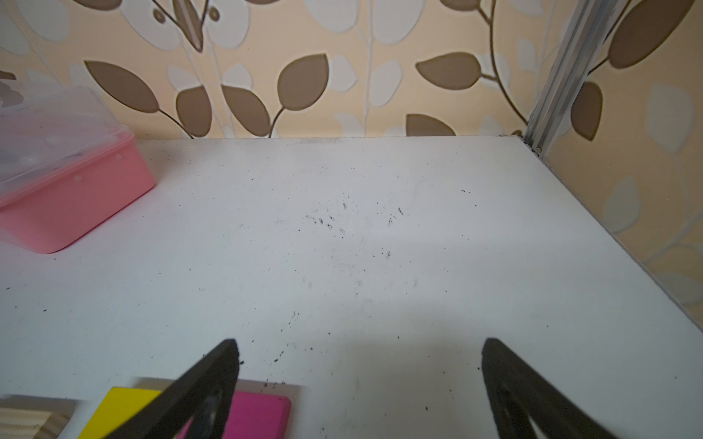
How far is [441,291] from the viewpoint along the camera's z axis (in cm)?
23.1

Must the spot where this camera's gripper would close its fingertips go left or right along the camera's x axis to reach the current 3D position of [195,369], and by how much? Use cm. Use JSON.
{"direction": "left", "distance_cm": 5.1}

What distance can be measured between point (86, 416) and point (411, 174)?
390 mm

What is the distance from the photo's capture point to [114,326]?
217 millimetres

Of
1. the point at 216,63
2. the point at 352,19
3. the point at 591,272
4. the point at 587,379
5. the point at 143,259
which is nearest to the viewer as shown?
the point at 587,379

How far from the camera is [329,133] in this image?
50.5cm

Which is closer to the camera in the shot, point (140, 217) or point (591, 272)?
point (591, 272)

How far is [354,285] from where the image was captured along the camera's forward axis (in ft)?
0.79

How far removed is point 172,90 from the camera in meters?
0.48

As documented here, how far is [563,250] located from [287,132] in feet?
1.58

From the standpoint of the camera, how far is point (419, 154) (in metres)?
0.42

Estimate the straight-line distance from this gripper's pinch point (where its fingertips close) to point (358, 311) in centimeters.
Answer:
12.8

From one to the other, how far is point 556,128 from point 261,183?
1.633ft

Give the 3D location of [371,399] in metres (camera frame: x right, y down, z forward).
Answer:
(0.010, 0.120, 0.173)

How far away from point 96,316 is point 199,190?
187 millimetres

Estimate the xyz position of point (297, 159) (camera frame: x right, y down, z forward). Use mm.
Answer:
(-102, -91, 425)

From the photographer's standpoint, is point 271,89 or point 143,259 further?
point 271,89

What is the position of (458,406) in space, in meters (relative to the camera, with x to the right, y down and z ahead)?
(0.069, 0.122, 0.168)

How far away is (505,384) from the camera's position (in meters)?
0.08

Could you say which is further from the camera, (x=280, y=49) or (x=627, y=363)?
(x=280, y=49)

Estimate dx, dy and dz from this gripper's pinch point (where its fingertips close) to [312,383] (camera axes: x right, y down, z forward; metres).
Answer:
(-0.033, 0.065, 0.086)

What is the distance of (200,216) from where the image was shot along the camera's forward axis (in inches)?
12.75

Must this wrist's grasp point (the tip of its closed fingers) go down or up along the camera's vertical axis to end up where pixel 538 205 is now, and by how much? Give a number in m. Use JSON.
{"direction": "up", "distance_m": 0.063}

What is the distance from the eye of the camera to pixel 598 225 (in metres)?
0.29

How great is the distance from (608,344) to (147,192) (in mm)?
557

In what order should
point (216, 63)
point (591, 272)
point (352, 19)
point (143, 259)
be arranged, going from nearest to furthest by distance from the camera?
1. point (591, 272)
2. point (143, 259)
3. point (352, 19)
4. point (216, 63)

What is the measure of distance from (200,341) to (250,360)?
1.93 inches
